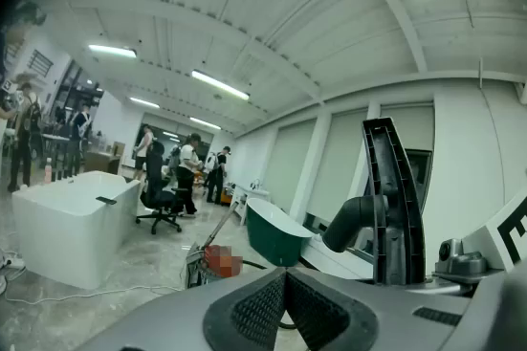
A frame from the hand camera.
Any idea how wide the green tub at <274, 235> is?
Approximately 94 cm.
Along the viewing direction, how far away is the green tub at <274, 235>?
Approximately 177 cm.
